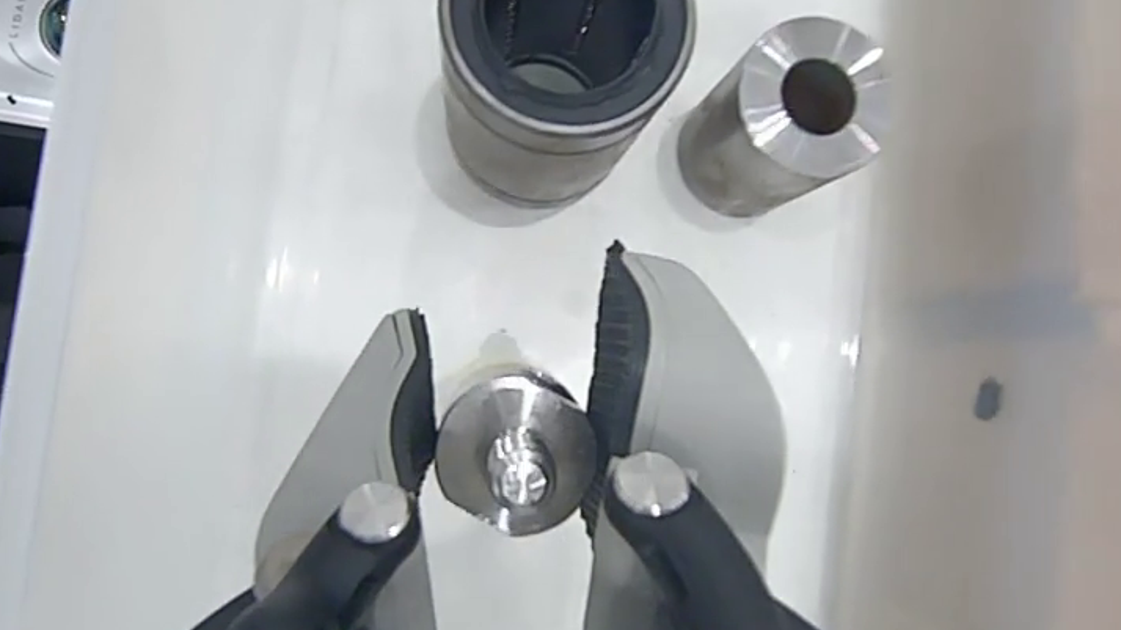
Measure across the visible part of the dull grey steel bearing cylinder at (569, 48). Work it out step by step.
Actual size ≈ 4.8 cm
Edge pixels: (443, 48), (690, 48)
Size in the image = 690 - 443 = 247 px
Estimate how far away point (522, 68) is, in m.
0.21
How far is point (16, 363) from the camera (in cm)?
10.6
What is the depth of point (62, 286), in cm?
10.8
